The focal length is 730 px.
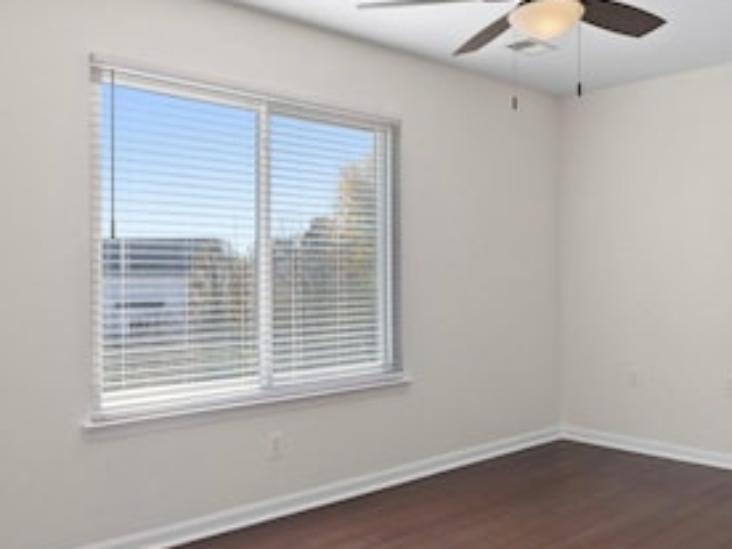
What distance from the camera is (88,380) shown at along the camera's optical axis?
316 cm

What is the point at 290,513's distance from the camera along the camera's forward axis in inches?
151

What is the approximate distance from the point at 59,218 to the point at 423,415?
2467 millimetres

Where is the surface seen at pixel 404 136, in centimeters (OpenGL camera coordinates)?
(24, 84, -452)

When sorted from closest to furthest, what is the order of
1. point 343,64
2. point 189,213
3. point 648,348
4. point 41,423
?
point 41,423, point 189,213, point 343,64, point 648,348

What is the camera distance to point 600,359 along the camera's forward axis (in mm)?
5397

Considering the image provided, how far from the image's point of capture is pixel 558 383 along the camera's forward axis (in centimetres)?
562

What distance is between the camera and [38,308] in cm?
304

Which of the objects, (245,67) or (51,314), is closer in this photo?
(51,314)

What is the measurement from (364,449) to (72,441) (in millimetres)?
1700

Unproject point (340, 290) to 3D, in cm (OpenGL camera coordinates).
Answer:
(-14, -10, -426)

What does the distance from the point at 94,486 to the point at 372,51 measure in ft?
9.19

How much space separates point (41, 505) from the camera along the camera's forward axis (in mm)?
3015

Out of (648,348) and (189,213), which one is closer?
(189,213)

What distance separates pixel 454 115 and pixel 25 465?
3.26 m

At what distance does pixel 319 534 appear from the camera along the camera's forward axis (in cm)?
353

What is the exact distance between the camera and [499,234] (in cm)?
513

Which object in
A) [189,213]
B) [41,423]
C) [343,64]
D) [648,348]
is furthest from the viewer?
[648,348]

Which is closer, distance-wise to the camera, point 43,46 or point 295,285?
point 43,46

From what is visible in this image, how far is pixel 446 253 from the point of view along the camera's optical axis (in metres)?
4.75

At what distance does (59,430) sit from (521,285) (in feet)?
10.9

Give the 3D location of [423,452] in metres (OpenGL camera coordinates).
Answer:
(0.36, -1.13, -4.57)

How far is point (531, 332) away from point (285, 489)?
2.36 meters
